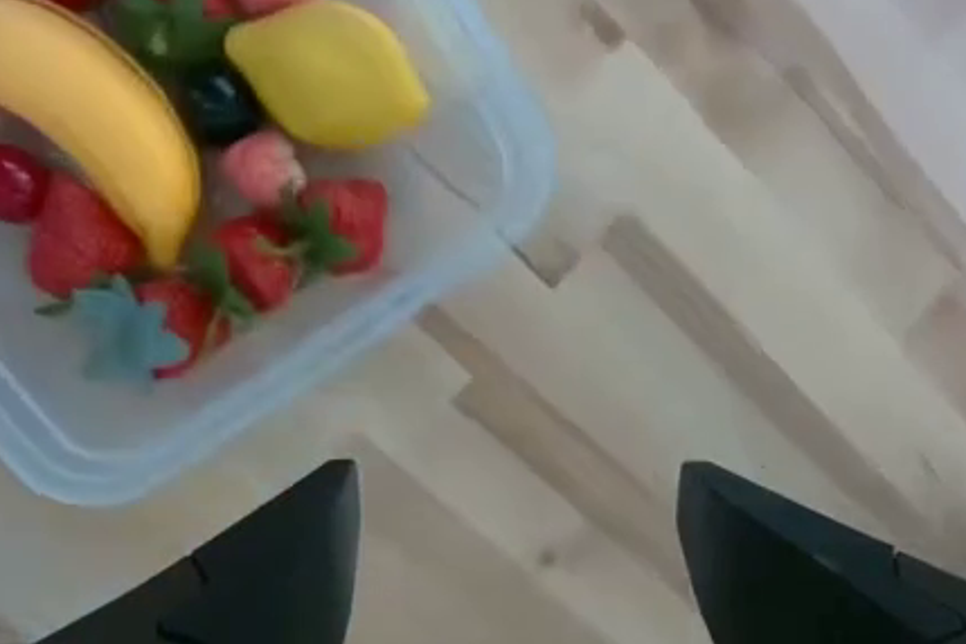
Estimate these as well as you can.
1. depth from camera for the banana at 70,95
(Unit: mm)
209 millimetres
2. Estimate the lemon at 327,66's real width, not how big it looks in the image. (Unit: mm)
46 millimetres
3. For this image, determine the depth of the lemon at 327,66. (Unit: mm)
218 millimetres
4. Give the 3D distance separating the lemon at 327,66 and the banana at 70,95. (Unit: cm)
7.3 centimetres
